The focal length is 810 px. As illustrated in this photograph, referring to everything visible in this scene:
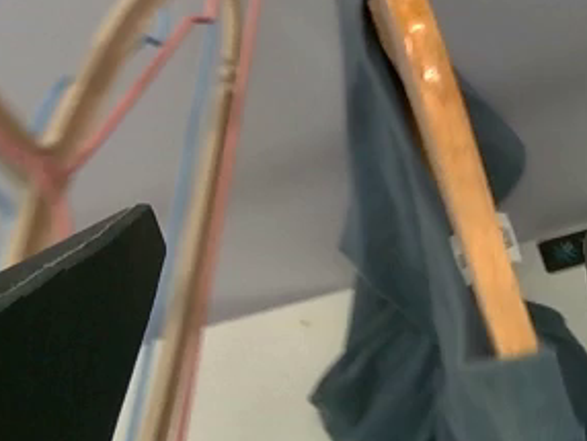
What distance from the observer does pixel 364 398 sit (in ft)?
1.980

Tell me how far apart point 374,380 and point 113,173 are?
0.783ft

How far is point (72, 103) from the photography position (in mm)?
299

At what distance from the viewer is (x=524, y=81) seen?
54.1 cm

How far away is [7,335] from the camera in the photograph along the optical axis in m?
0.103

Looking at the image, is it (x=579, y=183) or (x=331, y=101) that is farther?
(x=579, y=183)

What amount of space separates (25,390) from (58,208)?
183 millimetres

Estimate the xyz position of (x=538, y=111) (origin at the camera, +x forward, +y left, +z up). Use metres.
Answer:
(0.567, -0.179, 0.079)

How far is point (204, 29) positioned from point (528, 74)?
222mm

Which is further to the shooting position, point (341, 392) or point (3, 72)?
point (341, 392)

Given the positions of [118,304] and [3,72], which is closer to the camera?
[118,304]

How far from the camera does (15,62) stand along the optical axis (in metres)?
0.505

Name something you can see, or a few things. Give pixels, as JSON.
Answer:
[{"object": "hanger", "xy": [452, 163]}]

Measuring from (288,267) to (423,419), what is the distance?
0.596ft

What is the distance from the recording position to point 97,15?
1.574ft

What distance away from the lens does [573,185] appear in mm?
637

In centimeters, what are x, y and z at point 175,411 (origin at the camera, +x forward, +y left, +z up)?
(33.4, 4.5, -7.4)

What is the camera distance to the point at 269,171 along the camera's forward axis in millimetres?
600
